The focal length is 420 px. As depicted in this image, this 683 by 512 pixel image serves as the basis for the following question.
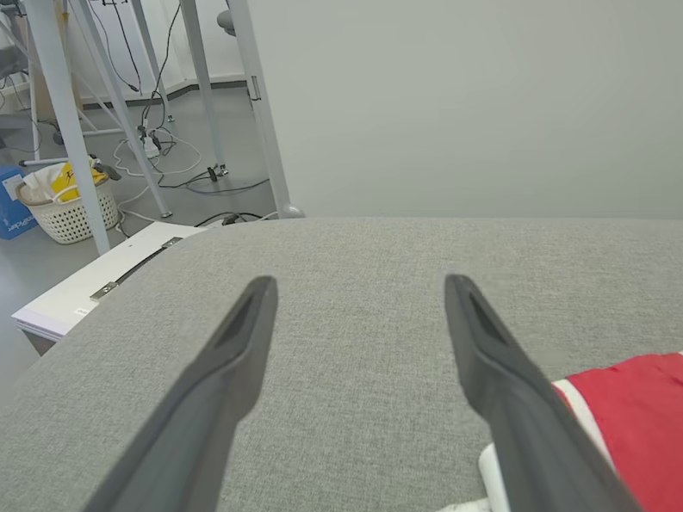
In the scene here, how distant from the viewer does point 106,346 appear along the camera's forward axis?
306 millimetres

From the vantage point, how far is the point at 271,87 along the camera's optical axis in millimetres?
614

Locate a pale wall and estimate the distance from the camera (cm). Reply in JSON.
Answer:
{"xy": [569, 78], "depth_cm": 49.7}

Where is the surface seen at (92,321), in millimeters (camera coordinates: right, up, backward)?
(-210, -55, -351)

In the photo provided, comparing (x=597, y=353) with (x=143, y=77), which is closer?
(x=597, y=353)

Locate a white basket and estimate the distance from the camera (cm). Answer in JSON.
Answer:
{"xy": [70, 210], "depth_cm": 121.7}

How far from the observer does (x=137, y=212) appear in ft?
4.579

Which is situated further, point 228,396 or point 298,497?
point 298,497

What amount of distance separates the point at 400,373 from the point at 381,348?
0.072 ft

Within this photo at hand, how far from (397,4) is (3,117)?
2.764 meters

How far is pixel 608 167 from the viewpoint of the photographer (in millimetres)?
541

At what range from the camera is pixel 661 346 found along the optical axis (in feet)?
0.735

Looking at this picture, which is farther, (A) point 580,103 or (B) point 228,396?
(A) point 580,103

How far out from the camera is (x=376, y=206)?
2.217ft

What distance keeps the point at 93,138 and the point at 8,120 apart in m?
0.542

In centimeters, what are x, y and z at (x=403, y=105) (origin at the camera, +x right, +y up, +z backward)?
(8.4, 20.5, -57.3)

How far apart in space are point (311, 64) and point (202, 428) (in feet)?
1.928

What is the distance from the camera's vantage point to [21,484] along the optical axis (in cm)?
21.6

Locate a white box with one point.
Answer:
(96, 285)

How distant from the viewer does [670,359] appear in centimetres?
20.4
